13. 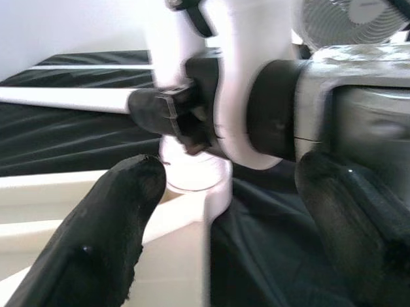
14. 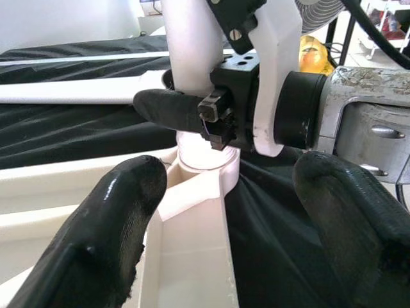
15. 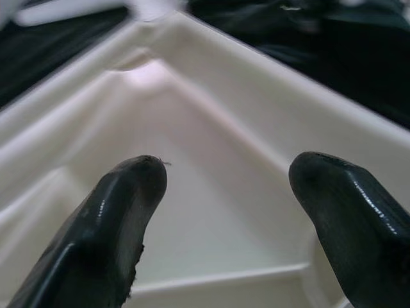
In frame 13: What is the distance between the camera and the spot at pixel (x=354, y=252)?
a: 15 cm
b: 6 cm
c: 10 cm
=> b: 6 cm
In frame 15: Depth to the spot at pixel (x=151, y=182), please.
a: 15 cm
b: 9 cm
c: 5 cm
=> b: 9 cm
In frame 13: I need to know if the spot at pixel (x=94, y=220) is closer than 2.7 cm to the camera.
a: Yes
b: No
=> b: No
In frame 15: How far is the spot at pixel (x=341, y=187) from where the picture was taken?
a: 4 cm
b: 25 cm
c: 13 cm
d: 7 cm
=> d: 7 cm
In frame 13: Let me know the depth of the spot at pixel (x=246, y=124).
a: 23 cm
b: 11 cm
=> b: 11 cm
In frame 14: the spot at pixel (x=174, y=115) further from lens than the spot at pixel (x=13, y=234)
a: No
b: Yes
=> a: No
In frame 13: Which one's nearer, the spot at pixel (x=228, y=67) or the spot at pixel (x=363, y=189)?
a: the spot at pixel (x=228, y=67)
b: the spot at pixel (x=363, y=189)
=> b: the spot at pixel (x=363, y=189)
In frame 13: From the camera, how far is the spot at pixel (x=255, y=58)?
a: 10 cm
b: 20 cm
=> a: 10 cm
